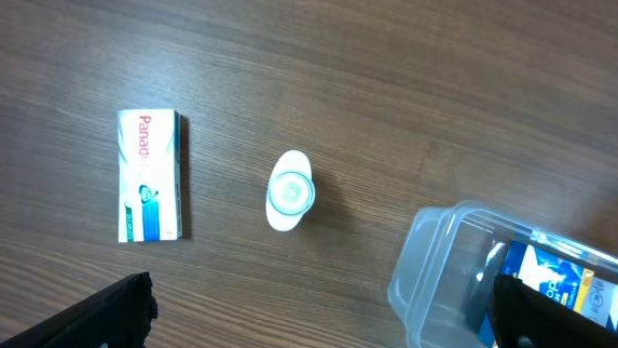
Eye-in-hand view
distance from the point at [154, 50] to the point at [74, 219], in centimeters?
18.0 centimeters
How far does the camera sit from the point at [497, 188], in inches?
14.7 inches
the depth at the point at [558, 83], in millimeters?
380 millimeters
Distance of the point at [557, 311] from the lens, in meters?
0.069 meters
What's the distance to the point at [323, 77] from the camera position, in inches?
14.2 inches
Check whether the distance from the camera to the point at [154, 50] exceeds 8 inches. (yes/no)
yes
